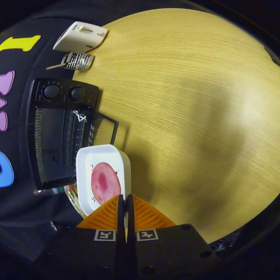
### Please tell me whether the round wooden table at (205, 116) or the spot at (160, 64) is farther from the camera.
The spot at (160, 64)

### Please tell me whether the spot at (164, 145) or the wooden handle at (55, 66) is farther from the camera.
The wooden handle at (55, 66)

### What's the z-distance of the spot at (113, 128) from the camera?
30.2 centimetres

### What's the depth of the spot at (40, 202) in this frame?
60.7 centimetres

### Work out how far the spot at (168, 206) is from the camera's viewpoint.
22.7 centimetres

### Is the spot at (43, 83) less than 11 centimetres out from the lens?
No

